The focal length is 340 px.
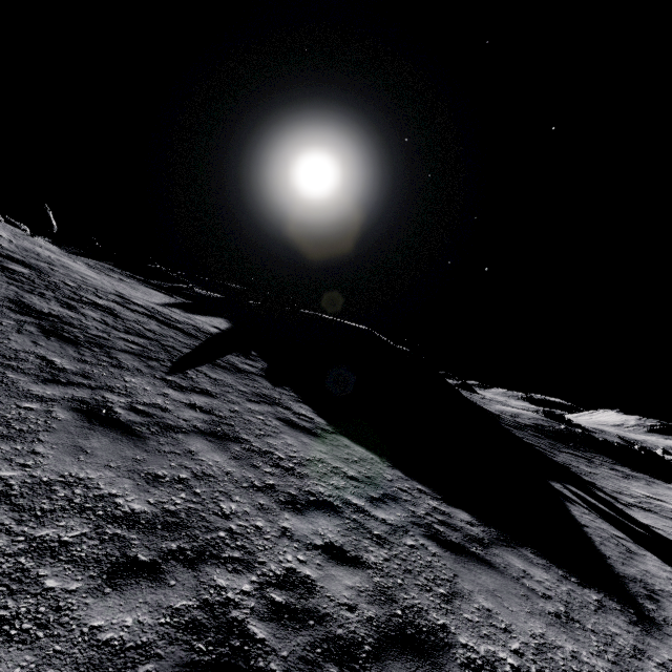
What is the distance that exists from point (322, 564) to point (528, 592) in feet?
11.4

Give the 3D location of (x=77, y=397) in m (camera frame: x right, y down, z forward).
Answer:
(-4.18, 0.99, 5.43)

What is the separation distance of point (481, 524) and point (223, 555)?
557 centimetres

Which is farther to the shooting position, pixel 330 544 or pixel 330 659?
pixel 330 544

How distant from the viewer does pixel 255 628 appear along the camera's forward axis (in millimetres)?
2877

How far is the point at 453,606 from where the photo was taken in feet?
13.5

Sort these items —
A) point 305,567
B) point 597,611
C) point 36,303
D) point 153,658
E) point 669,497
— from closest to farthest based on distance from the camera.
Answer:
point 153,658 < point 305,567 < point 597,611 < point 36,303 < point 669,497

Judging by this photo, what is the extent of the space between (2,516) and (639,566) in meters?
12.1

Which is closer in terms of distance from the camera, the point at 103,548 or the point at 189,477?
the point at 103,548

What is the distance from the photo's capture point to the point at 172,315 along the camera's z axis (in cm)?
1667

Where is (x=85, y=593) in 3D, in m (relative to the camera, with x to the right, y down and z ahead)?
(-1.95, 2.00, 2.61)

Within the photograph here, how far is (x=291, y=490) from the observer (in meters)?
5.26

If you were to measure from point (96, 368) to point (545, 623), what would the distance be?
8663 mm

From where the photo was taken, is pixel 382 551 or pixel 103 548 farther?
pixel 382 551

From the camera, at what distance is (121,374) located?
7047 millimetres

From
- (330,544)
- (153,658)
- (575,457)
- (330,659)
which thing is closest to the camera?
(153,658)

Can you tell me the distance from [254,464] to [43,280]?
1286 cm

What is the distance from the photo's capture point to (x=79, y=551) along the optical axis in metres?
2.92

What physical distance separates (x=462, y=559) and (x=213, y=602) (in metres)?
4.02

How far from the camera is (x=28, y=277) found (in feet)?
40.4

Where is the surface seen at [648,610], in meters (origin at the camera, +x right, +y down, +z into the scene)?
(5.59, 4.91, 6.01)

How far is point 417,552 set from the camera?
4.96 metres

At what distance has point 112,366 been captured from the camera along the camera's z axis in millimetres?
7254
